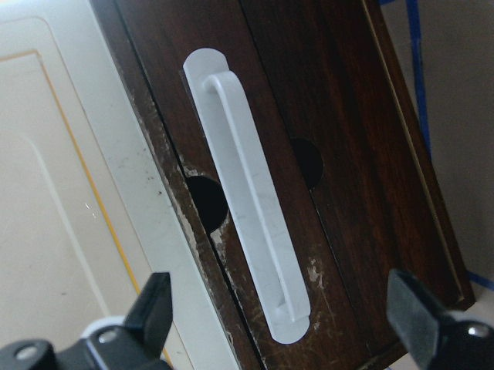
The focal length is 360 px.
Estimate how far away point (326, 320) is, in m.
0.264
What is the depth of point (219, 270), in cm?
23.8
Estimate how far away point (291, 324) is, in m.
0.246
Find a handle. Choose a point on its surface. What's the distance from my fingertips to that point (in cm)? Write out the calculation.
Where the fingertips would meet: pixel (279, 271), depth: about 15.9 cm
Handle: pixel (220, 99), depth: about 22.8 cm
Forward = object depth - fingertip depth = 22.8 - 15.9 = 6.9 cm
Right of the fingertips: about -3.2 cm
Down from the fingertips: about -9.2 cm
Distance = sqrt(forward^2 + right^2 + down^2) = sqrt(6.9^2 + (-3.2)^2 + (-9.2)^2) = 11.9 cm
